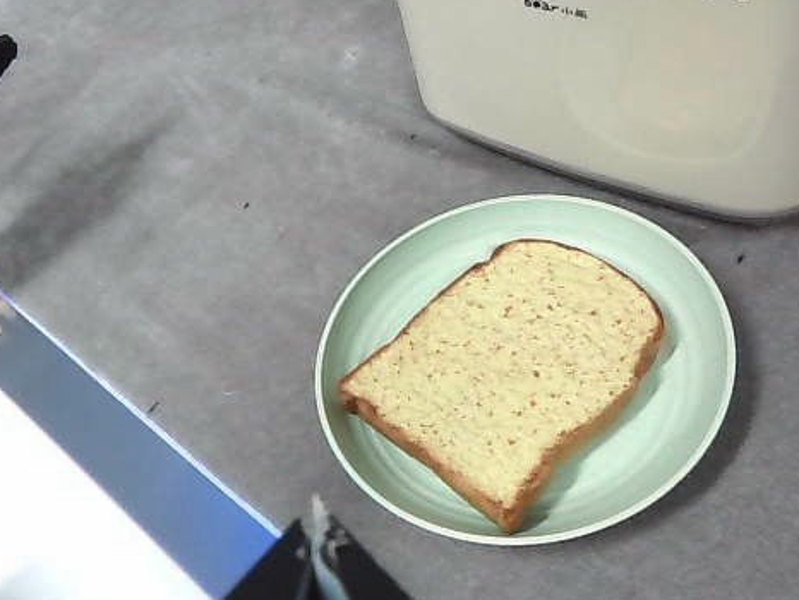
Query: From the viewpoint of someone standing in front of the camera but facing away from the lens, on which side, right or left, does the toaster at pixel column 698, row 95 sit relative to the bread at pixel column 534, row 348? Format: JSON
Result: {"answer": "right"}
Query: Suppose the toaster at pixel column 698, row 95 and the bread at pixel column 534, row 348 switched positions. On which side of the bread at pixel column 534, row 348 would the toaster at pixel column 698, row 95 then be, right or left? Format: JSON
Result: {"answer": "left"}
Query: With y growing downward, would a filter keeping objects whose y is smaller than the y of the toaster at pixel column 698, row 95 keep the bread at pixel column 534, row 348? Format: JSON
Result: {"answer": "no"}
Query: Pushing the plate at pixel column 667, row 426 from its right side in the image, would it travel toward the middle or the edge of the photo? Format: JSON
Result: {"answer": "the middle"}
